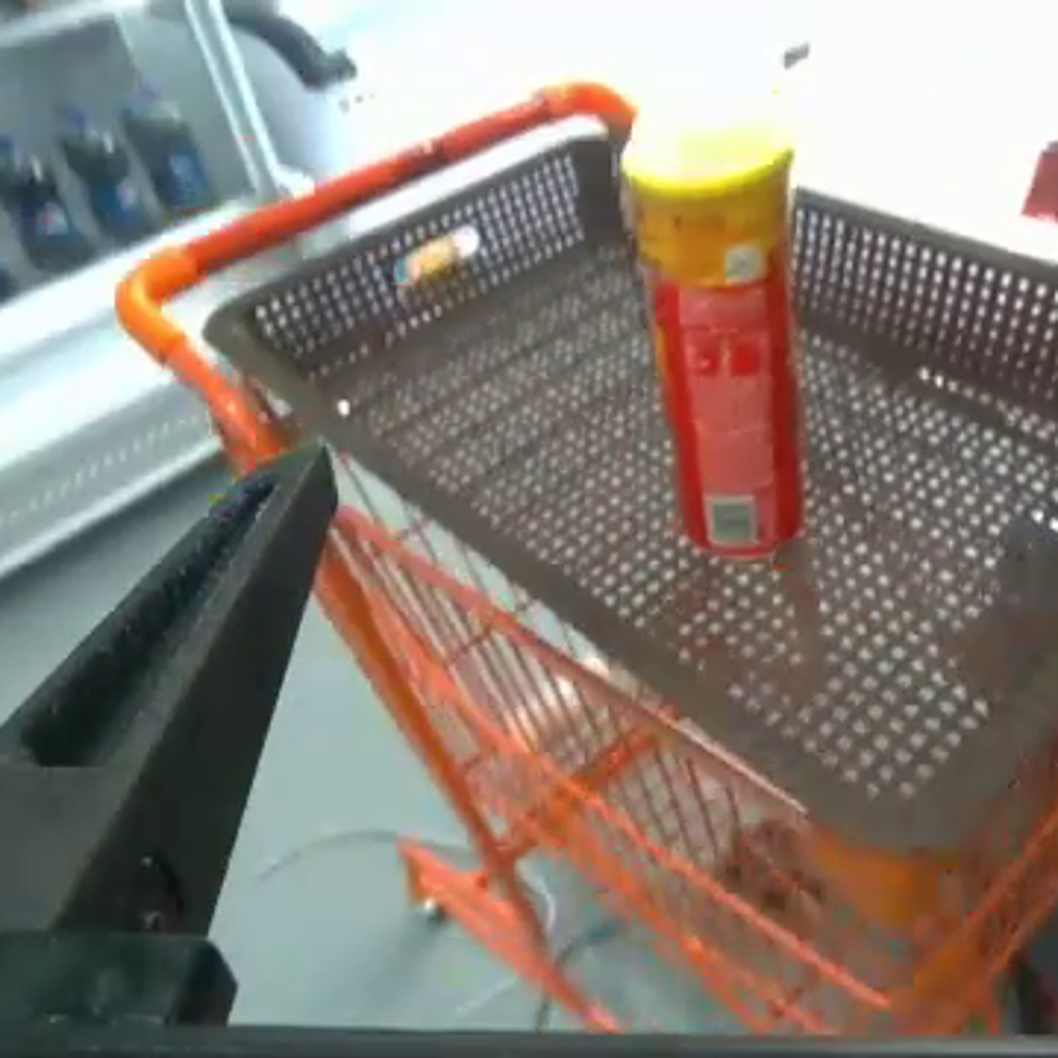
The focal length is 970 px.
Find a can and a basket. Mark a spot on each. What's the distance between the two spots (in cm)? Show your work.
Can: pixel (706, 174), depth ≈ 35.9 cm
Basket: pixel (700, 695), depth ≈ 40.7 cm
Difference in the image plane ≈ 20.1 cm
Depth difference = 40.7 − 35.9 = 4.8 cm
Distance = √(difference in the image plane² + depth difference²) = √(20.1² + 4.8²) = 20.7 cm
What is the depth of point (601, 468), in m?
0.58
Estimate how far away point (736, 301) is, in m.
0.40
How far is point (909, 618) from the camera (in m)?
0.48
